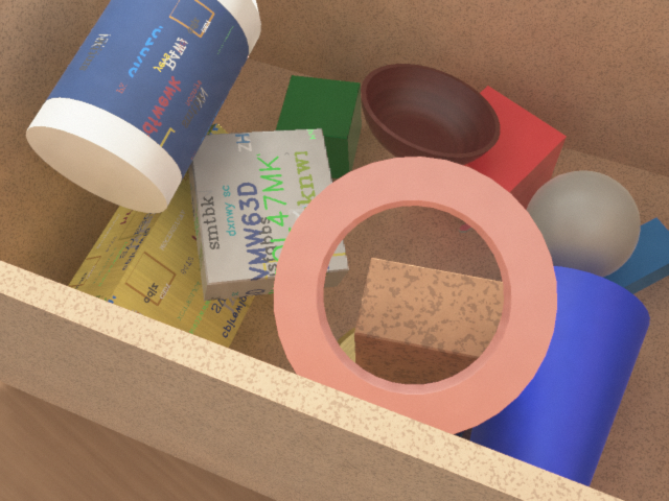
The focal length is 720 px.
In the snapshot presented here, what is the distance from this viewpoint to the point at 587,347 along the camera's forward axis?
35.2cm

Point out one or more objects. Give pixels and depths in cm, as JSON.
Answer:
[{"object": "box", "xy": [423, 321], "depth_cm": 30.8}, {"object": "cube", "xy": [325, 114], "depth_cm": 46.7}]

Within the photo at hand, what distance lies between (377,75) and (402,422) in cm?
26.5

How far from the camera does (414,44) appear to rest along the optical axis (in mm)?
475

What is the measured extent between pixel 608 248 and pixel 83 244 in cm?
31.4

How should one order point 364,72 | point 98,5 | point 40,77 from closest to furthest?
point 40,77 → point 98,5 → point 364,72

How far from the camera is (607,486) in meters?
0.392

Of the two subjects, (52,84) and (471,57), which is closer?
(52,84)

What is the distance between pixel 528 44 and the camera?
43.8 cm

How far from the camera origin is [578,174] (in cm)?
39.4

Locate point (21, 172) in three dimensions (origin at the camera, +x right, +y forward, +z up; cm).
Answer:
(-16.6, 38.0, 4.1)

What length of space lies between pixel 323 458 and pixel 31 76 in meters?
0.249

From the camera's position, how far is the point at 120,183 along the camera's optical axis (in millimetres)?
327

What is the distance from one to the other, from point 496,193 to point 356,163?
0.235 m

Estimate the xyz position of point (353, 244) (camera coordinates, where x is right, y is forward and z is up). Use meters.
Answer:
(0.013, 0.473, 0.004)

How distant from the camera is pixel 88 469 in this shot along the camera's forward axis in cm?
41.4

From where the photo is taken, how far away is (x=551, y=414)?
34.0cm

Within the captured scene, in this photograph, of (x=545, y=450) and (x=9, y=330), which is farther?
(x=545, y=450)
